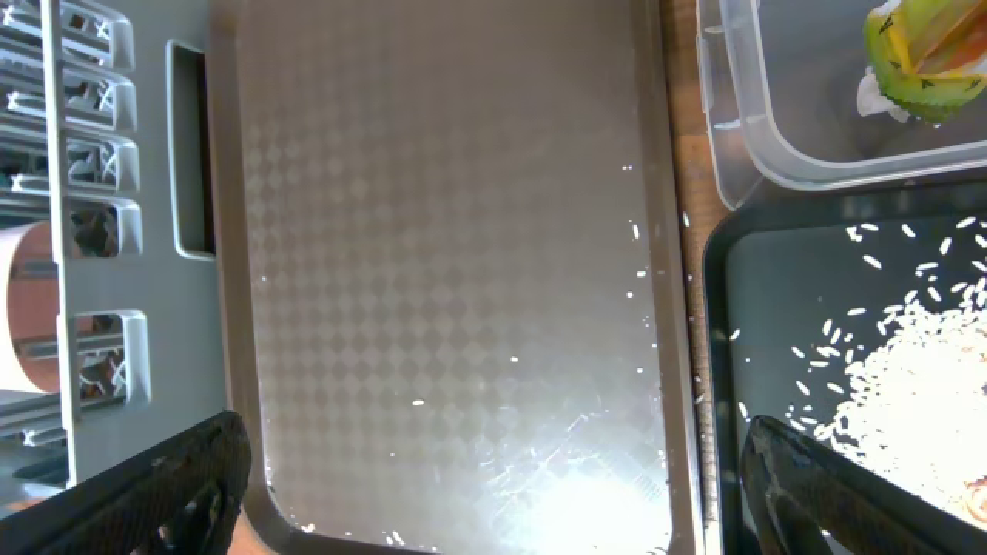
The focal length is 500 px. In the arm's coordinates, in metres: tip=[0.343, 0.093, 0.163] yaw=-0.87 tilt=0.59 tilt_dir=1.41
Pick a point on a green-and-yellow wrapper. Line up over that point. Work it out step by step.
Green-and-yellow wrapper: pixel (926, 48)
Spot straight below the gripper: (625, 347)
Offset right in the picture ~ 0.108 m
Offset up in the picture ~ 0.116 m
Picture right, in the arm's axes = (cos(yaw), sin(yaw)) = (cos(-0.87), sin(-0.87)) = (0.645, -0.764)
Picture up, in the arm's axes = (-sin(yaw), cos(yaw)) = (0.764, 0.645)
Move = offset right * picture right + offset up * picture up = 0.108 * (0.645, -0.764) + 0.116 * (0.764, 0.645) = (0.158, -0.008) m
New position = tip + move = (0.343, 0.093) + (0.158, -0.008) = (0.501, 0.085) m
Distance to move = sqrt(0.158**2 + (-0.008)**2) = 0.158 m
Lined up already (within 0.02 m)? 0.158 >= 0.02, so no
